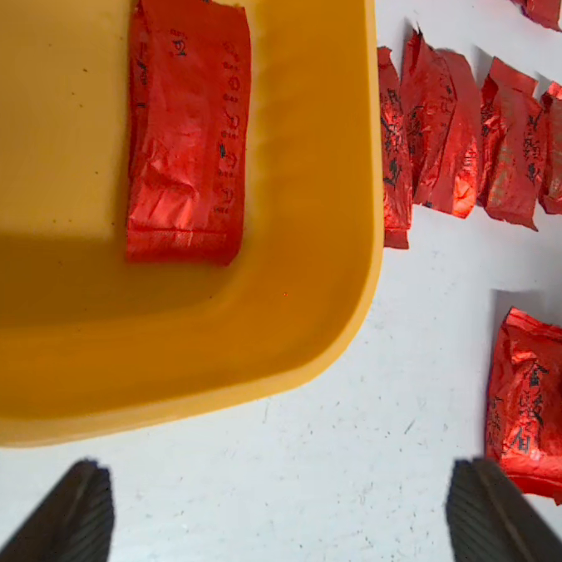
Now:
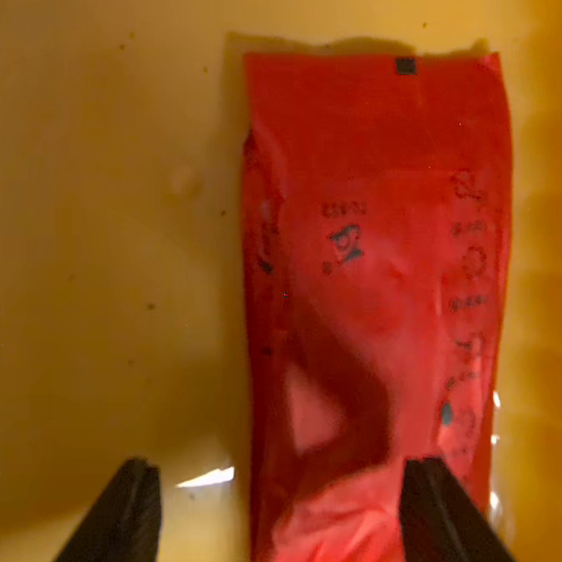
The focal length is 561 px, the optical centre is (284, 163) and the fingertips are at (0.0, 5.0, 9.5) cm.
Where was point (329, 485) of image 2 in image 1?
[168, 166]
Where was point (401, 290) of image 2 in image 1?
[203, 78]
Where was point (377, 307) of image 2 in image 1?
[192, 81]
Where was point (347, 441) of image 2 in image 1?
[177, 146]
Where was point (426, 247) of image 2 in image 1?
[213, 66]
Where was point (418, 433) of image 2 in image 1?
[210, 152]
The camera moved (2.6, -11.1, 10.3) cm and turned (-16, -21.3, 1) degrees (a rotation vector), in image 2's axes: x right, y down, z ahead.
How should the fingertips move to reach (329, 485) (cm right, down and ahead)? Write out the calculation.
In image 1: (168, 166)
Lens distortion: small
With the camera's turn undone = (168, 166) rotated by (16, 21.3, -1) degrees = (379, 4)
Parallax in y = 4 - 485 = -481 px
Pixels from centre = 4 - 163 = -159 px
Depth = (focal length * move down - pixels from centre * move ahead) / parallax = (561 * (-11.1) - (-159) * 10.3) / (-481) = (-6227.1 - (-1637.7)) / (-481) = -4589.4 / (-481) = 9.5 cm
Right of the camera ~ 0.8 cm
Down from the camera ~ 5.1 cm
Offset = (right, down, depth) - fingertips = (0.8, 5.1, 9.5) - (0.0, 5.0, 9.5) = (0.8, 0.1, 0.0) cm
Is that point where the fingertips would close? yes
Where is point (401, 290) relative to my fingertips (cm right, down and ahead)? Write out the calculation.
In image 1: (203, 78)
Lens distortion: small
With the camera's turn undone = (203, 78) rotated by (16, 21.3, -1) degrees = (415, -99)
Parallax in y = -99 - 290 = -389 px
Pixels from centre = -99 - 163 = -262 px
Depth = (focal length * move down - pixels from centre * move ahead) / parallax = (561 * (-11.1) - (-262) * 10.3) / (-389) = (-6227.1 - (-2698.6)) / (-389) = -3528.5 / (-389) = 9.1 cm
Right of the camera ~ 1.9 cm
Down from the camera ~ 1.9 cm
Offset = (right, down, depth) - fingertips = (1.9, 1.9, 9.1) - (0.0, 5.0, 9.5) = (1.9, -3.1, -0.4) cm
Is that point where the fingertips would close? no
